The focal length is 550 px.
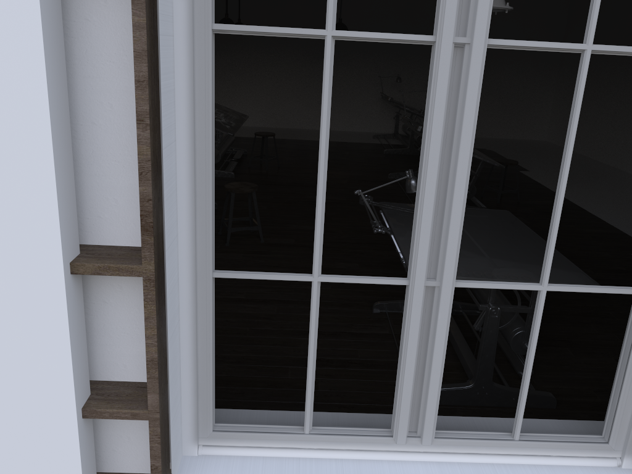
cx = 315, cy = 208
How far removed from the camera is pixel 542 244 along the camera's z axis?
3.17m

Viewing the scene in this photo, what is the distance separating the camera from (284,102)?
12.3 m

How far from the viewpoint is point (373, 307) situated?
3884 millimetres

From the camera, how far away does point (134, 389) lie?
1566 millimetres

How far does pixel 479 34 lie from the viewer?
4.34ft

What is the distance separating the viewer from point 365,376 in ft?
10.3

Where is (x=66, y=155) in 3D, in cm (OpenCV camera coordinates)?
(-60, -13, 131)

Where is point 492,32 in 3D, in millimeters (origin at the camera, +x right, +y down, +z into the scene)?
(3860, -3843, 11932)

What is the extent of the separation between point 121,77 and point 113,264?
464 mm

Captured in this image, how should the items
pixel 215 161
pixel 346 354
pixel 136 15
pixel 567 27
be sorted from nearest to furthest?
pixel 136 15 < pixel 346 354 < pixel 215 161 < pixel 567 27

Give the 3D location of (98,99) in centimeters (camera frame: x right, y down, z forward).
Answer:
(-55, -27, 137)

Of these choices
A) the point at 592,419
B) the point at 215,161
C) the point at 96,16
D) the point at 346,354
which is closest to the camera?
the point at 96,16

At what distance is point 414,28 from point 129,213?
1145 centimetres

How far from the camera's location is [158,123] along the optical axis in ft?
4.38

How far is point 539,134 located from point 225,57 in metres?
7.32

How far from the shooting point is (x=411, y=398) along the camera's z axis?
5.39 ft

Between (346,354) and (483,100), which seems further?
(483,100)

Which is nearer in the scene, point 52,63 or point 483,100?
point 52,63

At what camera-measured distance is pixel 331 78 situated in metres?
1.38

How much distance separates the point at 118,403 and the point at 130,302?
28 cm

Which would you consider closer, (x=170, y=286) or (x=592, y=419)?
(x=170, y=286)

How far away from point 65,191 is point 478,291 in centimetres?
279

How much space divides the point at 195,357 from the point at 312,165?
284 inches
